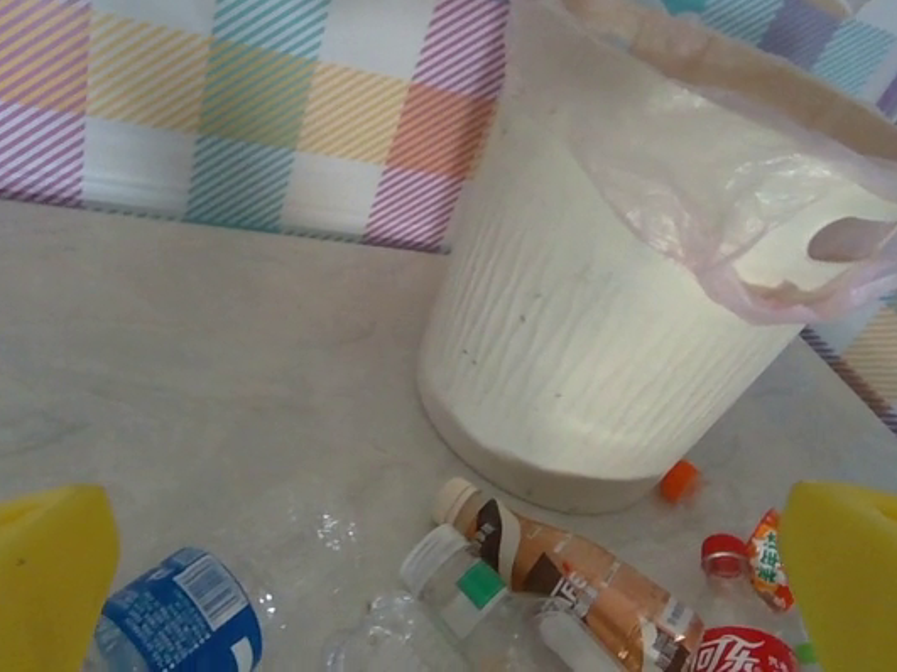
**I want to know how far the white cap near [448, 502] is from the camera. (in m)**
0.415 m

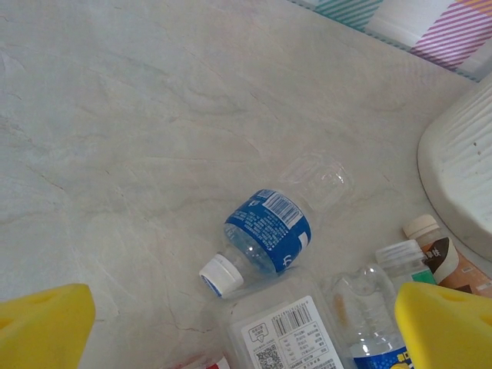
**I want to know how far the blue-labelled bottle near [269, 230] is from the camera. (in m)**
0.230 m

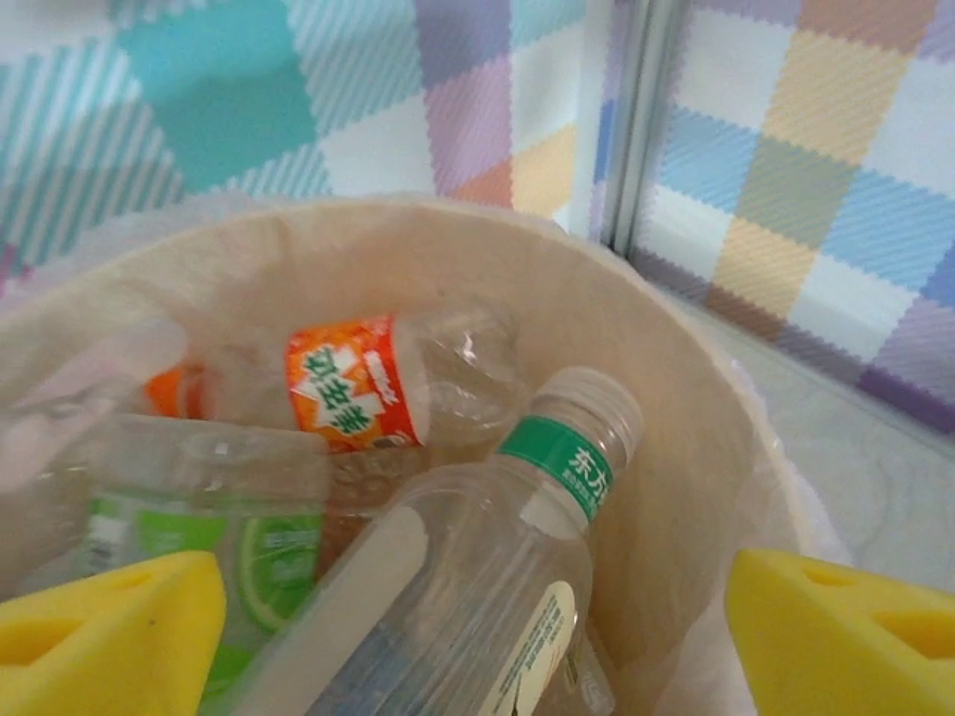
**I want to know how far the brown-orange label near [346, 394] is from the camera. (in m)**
0.210 m

